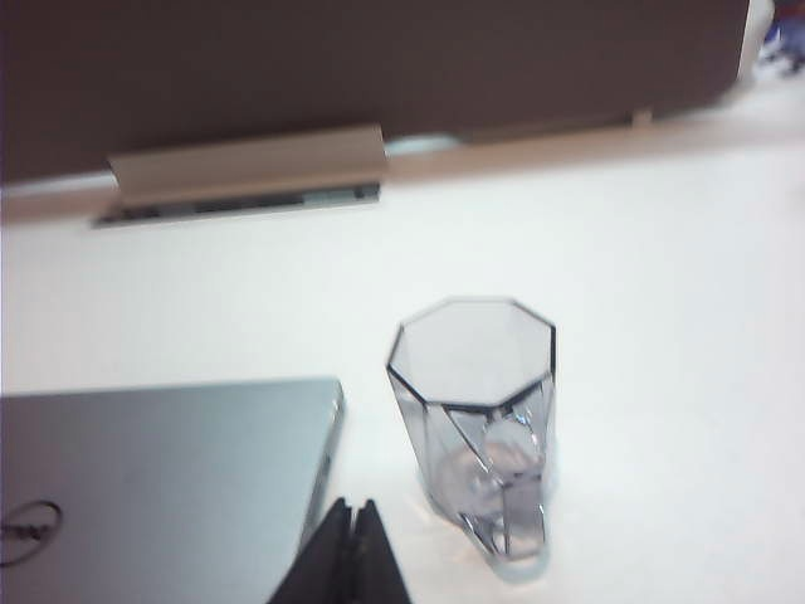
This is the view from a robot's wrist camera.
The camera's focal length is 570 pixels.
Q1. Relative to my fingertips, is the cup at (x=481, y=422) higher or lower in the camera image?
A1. Higher.

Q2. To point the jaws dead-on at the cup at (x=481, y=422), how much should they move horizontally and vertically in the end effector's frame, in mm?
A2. Right: 36 mm, then down: 84 mm.

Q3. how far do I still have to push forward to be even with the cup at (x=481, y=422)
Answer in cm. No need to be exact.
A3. 11 cm.

